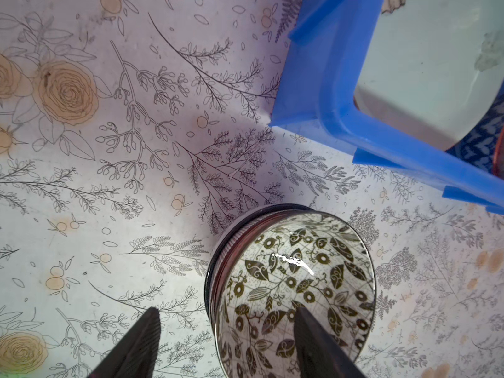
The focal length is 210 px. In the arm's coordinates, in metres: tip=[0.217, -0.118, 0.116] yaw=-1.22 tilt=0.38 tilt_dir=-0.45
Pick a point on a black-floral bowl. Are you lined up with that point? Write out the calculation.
Black-floral bowl: pixel (290, 259)
Spot straight below the gripper: (193, 232)
Gap right in the image: about 0.077 m
Gap up in the image: about -0.016 m
Image right, in the arm's axes = (cos(yaw), sin(yaw)) = (cos(-1.22), sin(-1.22)) = (0.344, -0.939)
Image up, in the arm's axes = (-sin(yaw), cos(yaw)) = (0.939, 0.344)
Move = gap right * image right + gap up * image up = 0.077 * (0.344, -0.939) + (-0.016) * (0.939, 0.344) = (0.011, -0.078) m
Target = tip + move = (0.217, -0.118) + (0.011, -0.078) = (0.228, -0.196) m
Distance to move = sqrt(0.011^2 + (-0.078)^2) = 0.079 m
Lined up (within 0.02 m)? 0.079 >= 0.02, so no
